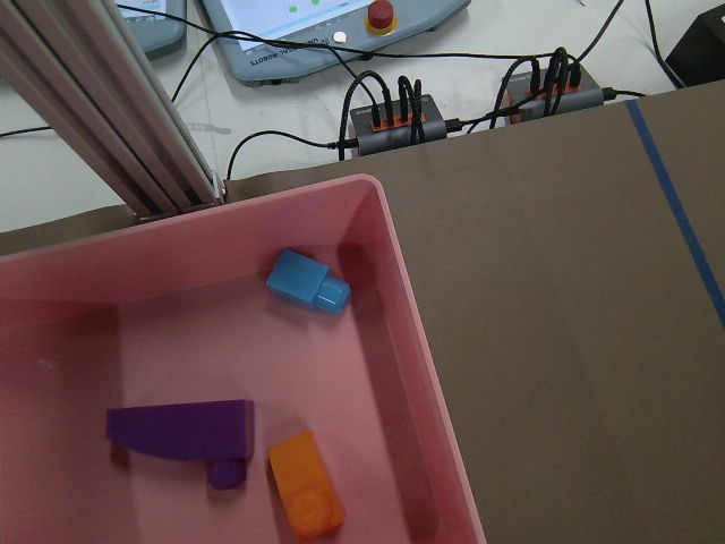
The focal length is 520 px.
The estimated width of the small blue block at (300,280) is 3 centimetres.
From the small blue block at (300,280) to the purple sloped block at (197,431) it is 12 centimetres.
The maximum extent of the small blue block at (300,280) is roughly 6 centimetres.
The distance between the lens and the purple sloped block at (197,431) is 35 centimetres.
